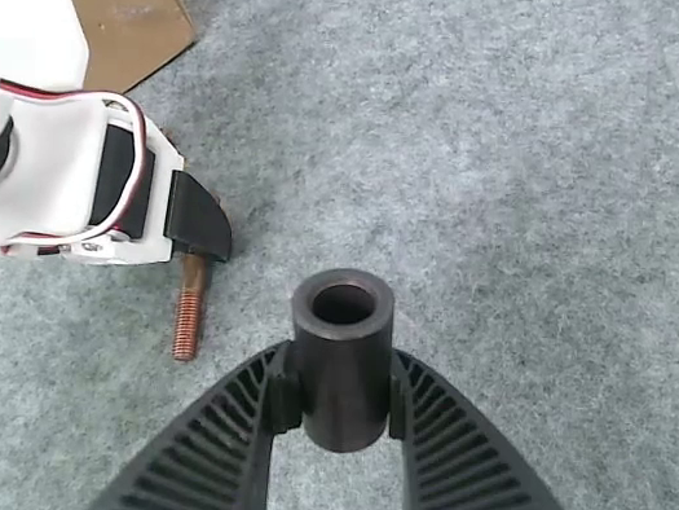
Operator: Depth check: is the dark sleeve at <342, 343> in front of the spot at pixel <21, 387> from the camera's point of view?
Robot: Yes
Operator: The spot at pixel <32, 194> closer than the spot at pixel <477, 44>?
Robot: Yes
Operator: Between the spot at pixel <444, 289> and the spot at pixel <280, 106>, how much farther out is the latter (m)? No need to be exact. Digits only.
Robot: 0.06
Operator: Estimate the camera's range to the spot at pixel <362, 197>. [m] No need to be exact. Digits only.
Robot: 0.26
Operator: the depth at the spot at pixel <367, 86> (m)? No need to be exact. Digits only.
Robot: 0.29
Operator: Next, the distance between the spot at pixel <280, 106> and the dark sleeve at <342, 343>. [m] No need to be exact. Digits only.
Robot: 0.22
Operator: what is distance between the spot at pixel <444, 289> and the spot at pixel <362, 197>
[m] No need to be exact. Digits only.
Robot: 0.06
